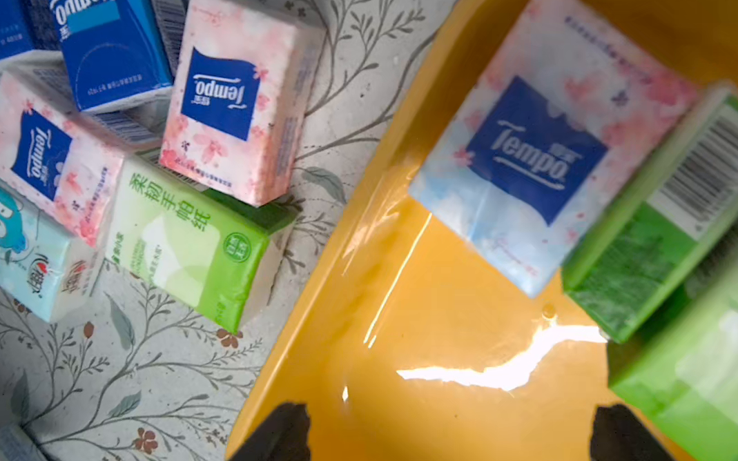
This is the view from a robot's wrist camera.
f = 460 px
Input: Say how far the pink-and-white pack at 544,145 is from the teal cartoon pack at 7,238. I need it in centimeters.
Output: Just about 26.9 cm.
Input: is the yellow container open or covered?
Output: open, no lid on
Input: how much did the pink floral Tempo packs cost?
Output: Can't tell, there's no price visible in the photo.
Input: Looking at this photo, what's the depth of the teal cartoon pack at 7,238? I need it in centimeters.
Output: The camera is 27.1 cm from the teal cartoon pack at 7,238.
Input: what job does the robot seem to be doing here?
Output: sorting tissue packs into or out of a bin
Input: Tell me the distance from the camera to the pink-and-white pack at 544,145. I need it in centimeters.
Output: About 12.6 cm.
